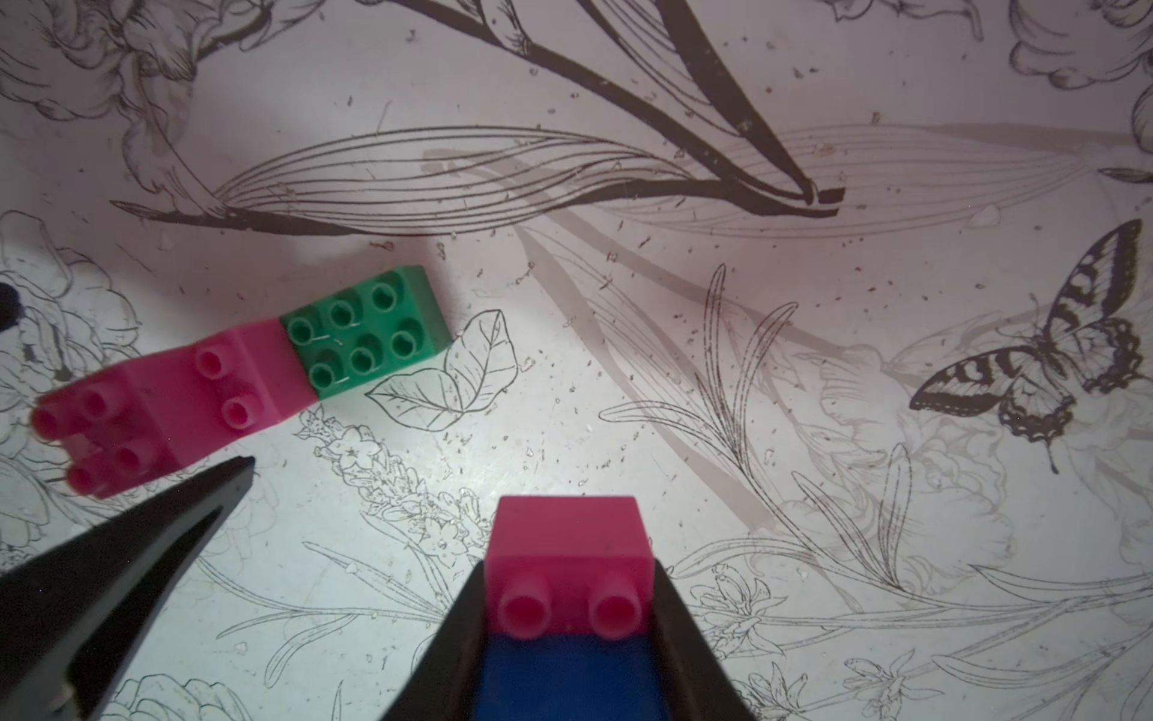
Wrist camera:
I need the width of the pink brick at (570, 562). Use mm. 30 millimetres
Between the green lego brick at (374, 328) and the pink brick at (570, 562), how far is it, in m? 0.107 metres
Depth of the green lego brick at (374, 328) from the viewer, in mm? 143 millimetres
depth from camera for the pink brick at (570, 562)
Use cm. 7.1 centimetres
